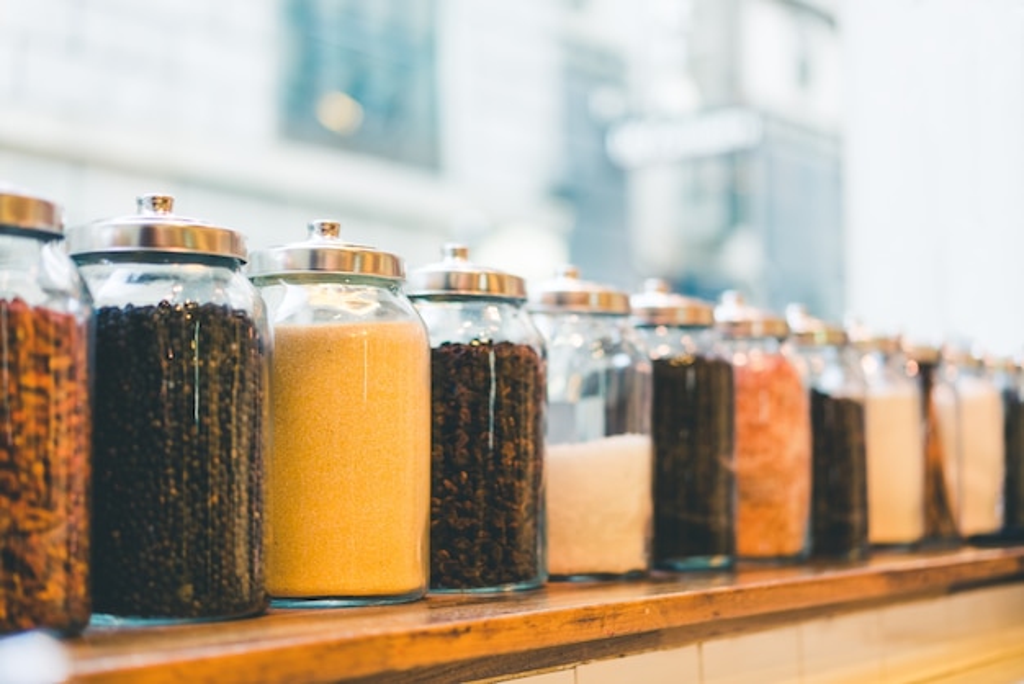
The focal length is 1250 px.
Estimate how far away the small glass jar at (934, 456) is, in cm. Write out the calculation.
Edge pixels: (927, 346), (948, 542)
Physical span ~ 26.2 cm
Span in the image = sqrt((948 - 927)**2 + (542 - 346)**2) = 197 px
Depth = focal length * physical span / span in the image = 1250 * 26.2 / 197 = 166.2 cm
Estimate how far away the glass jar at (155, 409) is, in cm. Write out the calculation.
Edge pixels: (163, 194), (190, 621)
Physical span ~ 27.0 cm
Span in the image = sqrt((190 - 163)**2 + (621 - 194)**2) = 428 px
Depth = focal length * physical span / span in the image = 1250 * 27.0 / 428 = 78.9 cm
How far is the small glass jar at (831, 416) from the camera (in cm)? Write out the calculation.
Edge pixels: (822, 320), (847, 559)
Physical span ~ 27.9 cm
Span in the image = sqrt((847 - 822)**2 + (559 - 320)**2) = 240 px
Depth = focal length * physical span / span in the image = 1250 * 27.9 / 240 = 145.3 cm
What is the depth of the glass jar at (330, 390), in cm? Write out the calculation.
Edge pixels: (333, 220), (352, 604)
Physical span ~ 27.8 cm
Span in the image = sqrt((352 - 333)**2 + (604 - 220)**2) = 384 px
Depth = focal length * physical span / span in the image = 1250 * 27.8 / 384 = 90.5 cm
